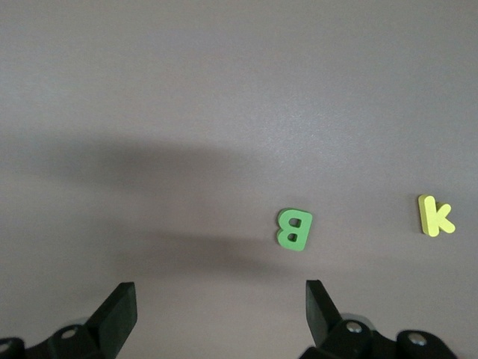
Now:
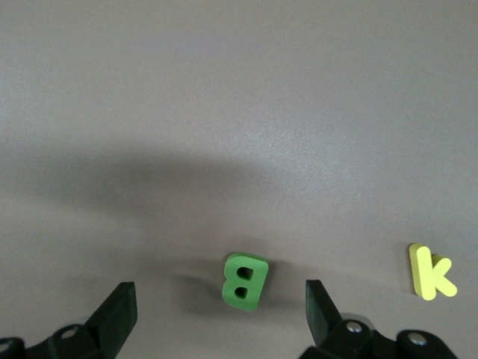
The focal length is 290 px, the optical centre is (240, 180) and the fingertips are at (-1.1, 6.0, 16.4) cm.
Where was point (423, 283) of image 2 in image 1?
[429, 223]
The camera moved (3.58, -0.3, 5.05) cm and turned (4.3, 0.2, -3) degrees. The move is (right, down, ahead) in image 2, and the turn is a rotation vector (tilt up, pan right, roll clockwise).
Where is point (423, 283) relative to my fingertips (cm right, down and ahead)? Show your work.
Match in image 1: (429, 223)
Lens distortion: small
Corrected for the turn = (429, 223) rotated by (-4.3, -0.2, 3) degrees = (427, 255)
Shift in y = 255 - 283 = -28 px
Pixels from centre = 255 - 180 = 75 px
Depth = (focal length * move down - pixels from centre * move ahead) / shift = (290 * (-0.3) - 75 * 5.05) / (-28) = (-87 - 378.75) / (-28) = -465.75 / (-28) = 16.6 cm
Right of the camera = (x - centre x) * depth / focal length = (423 - 240) * 16.6 / 290 = 10.5 cm
Down from the camera = (y - centre y) * depth / focal length = (283 - 180) * 16.6 / 290 = 5.9 cm
Offset = (right, down, depth) - fingertips = (10.5, 5.9, 16.6) - (-1.1, 6.0, 16.4) = (11.6, -0.1, 0.2) cm
Between the fingers? no
